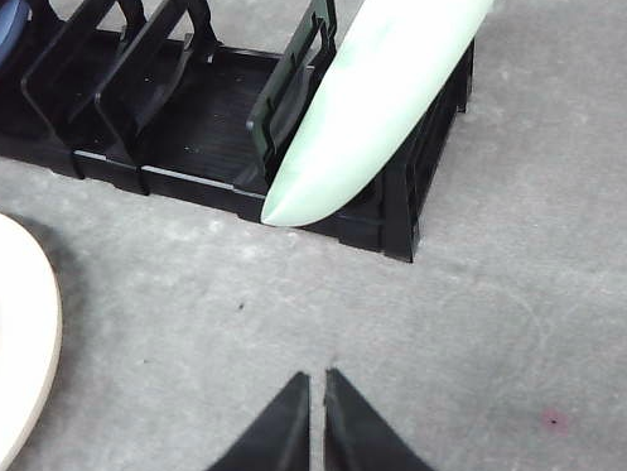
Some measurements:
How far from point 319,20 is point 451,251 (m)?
0.142 m
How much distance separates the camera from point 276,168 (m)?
0.305 m
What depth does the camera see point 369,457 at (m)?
0.086 m
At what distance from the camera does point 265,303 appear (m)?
0.297 m
